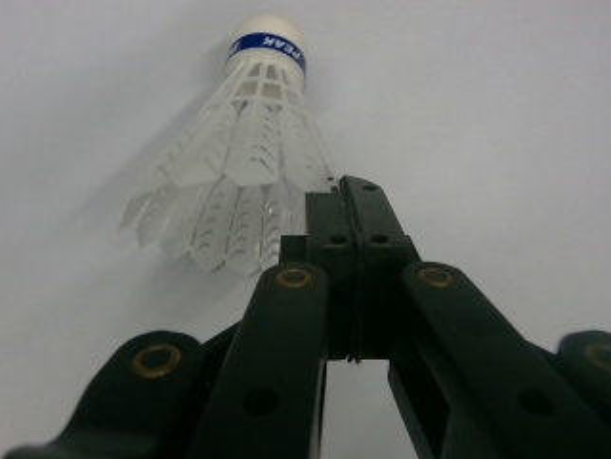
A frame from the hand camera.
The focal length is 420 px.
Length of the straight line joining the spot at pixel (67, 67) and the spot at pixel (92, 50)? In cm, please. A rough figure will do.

1

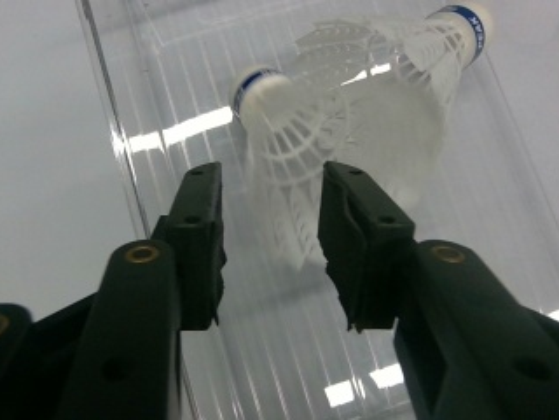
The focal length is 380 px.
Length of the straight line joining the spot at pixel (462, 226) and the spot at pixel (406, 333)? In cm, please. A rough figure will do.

11

